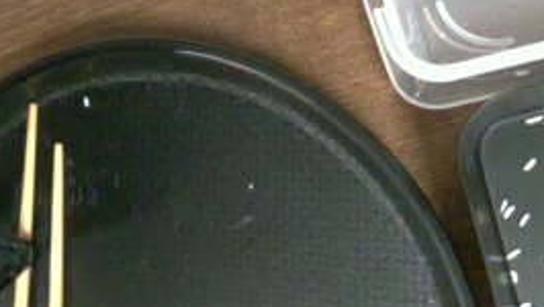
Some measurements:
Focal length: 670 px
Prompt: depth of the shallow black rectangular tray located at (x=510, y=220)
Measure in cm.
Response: Estimated at 31.5 centimeters.

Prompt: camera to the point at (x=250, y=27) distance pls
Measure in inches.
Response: That's 13.8 inches.

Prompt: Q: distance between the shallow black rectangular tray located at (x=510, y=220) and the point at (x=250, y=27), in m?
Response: Just about 0.159 meters.

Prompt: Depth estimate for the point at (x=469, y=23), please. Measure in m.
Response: The depth is 0.318 meters.

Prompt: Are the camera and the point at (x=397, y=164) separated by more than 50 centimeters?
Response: No.

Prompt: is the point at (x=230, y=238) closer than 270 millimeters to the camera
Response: No.

